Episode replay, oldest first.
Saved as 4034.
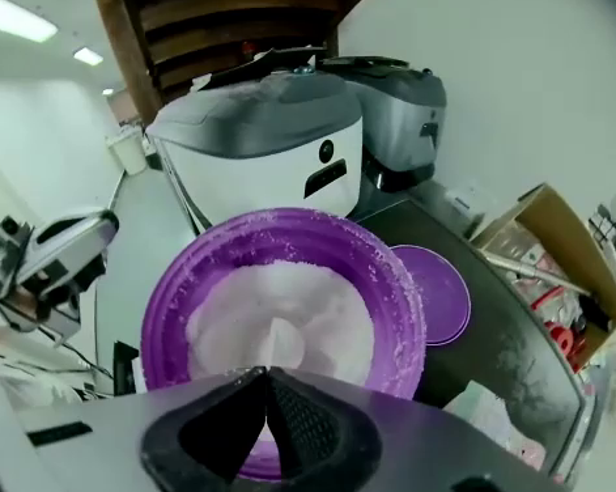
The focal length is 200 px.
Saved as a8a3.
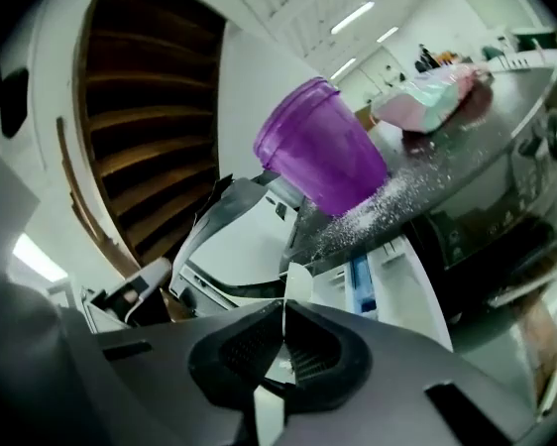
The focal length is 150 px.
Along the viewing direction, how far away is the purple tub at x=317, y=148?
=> 17.0 centimetres
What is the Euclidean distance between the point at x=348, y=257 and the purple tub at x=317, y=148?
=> 14.2 centimetres
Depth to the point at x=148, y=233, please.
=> 98.8 centimetres
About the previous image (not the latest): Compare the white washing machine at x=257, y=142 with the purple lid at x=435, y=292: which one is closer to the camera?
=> the purple lid
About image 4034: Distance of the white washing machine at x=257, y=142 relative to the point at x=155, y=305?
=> 33.0 centimetres
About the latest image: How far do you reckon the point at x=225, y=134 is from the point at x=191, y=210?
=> 91.8 centimetres
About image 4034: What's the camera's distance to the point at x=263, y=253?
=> 17.6 centimetres
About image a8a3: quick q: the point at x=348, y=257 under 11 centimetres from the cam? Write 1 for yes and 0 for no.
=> 0
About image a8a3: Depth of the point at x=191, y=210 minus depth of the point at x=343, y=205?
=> 138.6 centimetres
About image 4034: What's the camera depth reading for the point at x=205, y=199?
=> 43.9 centimetres
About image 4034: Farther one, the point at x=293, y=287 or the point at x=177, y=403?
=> the point at x=293, y=287
